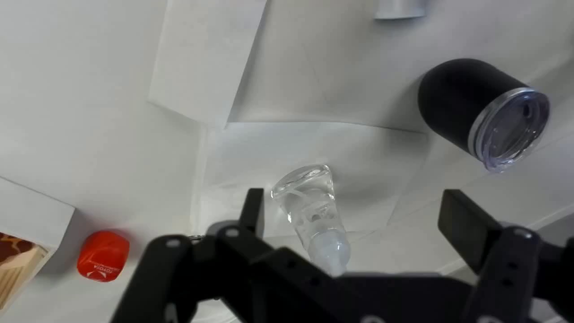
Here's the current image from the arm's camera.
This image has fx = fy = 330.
> If the photo were rotated a quarter turn counterclockwise, would the black tumbler end up nearer the bottom or top?
top
> Panning which way, right or left, would be sensible if you want the black tumbler centred in the shot?
right
